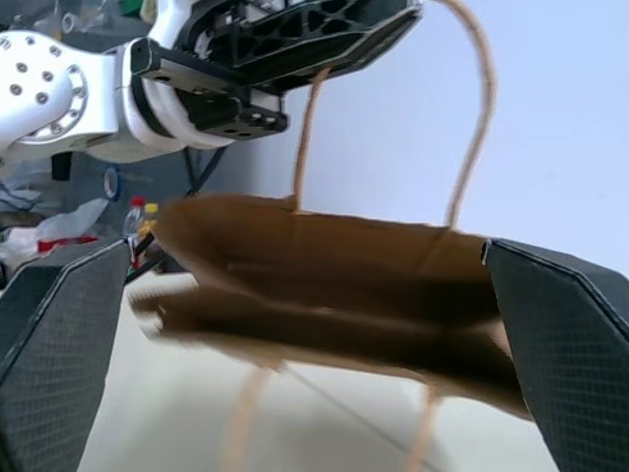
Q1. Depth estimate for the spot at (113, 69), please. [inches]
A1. 10 inches.

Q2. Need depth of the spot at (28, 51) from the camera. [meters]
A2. 0.23 meters.

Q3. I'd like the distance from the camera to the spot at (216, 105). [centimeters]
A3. 22 centimeters.

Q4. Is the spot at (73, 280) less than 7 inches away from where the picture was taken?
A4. Yes.

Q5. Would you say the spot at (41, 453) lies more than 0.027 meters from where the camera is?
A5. Yes.

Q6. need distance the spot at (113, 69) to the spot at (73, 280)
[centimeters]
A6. 21 centimeters.

